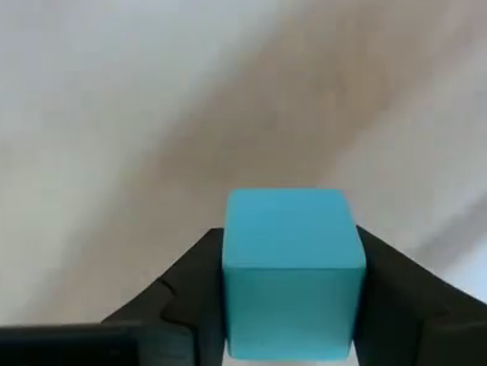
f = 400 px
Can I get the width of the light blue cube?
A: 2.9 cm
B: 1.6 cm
A
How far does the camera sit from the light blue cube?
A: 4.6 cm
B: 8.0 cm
B
